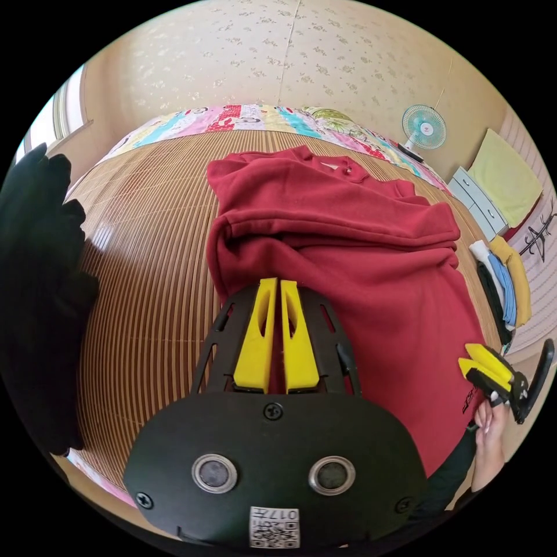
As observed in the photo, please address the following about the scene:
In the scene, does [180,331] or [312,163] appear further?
[312,163]

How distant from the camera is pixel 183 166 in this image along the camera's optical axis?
348 mm

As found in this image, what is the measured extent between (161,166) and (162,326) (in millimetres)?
514

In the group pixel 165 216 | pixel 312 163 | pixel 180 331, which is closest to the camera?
pixel 180 331

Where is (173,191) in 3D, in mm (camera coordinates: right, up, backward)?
(-252, 214, -297)

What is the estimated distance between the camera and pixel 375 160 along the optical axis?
61.0cm

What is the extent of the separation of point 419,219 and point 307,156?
1.136ft

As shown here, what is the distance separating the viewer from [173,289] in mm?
205

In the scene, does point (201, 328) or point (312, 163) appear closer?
point (201, 328)

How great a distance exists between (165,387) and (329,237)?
0.993 feet

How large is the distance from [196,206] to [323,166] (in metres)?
0.345

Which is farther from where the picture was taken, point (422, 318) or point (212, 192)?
point (212, 192)

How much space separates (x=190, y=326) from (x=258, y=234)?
14.9cm

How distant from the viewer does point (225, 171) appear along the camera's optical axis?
26.4 centimetres

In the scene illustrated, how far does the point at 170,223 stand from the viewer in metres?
0.257

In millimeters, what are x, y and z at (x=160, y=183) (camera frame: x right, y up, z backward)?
(-320, 266, -313)

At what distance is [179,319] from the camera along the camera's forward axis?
7.43 inches

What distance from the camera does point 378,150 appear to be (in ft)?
2.452

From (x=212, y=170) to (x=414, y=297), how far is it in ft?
1.420

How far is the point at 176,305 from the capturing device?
196 millimetres

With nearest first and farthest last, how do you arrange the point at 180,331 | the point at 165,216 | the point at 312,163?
the point at 180,331, the point at 165,216, the point at 312,163

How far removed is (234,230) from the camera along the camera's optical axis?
0.605 feet

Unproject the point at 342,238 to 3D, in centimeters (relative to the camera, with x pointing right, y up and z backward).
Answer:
(9.3, 6.8, -23.2)
